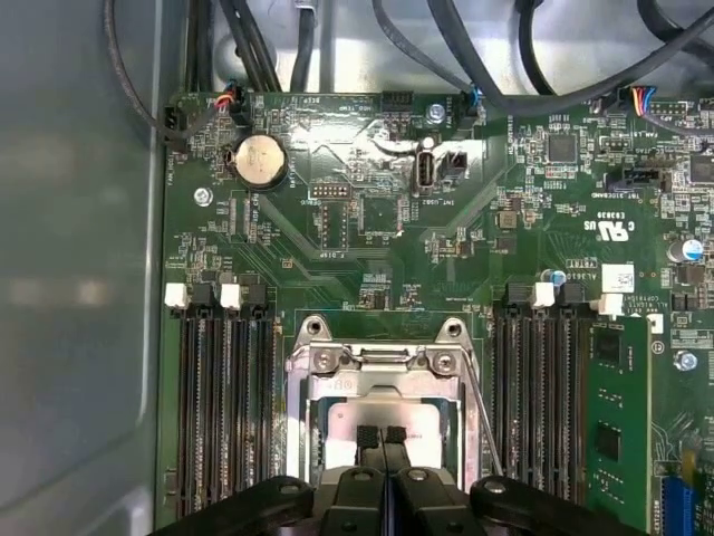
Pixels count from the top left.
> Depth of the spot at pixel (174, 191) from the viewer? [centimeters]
I'd say 18 centimeters.
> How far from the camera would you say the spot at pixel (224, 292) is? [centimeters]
Depth: 16 centimeters.
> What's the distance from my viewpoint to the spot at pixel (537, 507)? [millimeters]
The spot at pixel (537, 507) sits about 98 millimeters away.
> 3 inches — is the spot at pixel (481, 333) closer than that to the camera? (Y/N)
N.
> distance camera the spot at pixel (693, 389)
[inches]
7 inches, roughly.
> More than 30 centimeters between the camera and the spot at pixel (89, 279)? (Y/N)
N.
